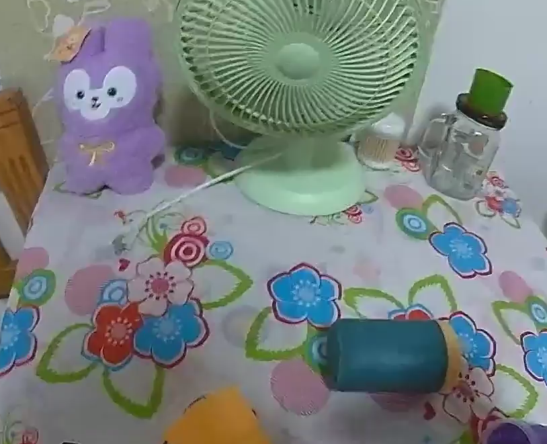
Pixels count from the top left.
estimated depth of point 93,396 - 0.315 m
estimated depth of point 89,332 - 0.363 m
estimated depth of point 392,35 - 0.309 m
estimated depth of point 250,81 - 0.346 m
estimated depth of point 92,367 - 0.336 m
estimated depth of point 346,259 - 0.454 m
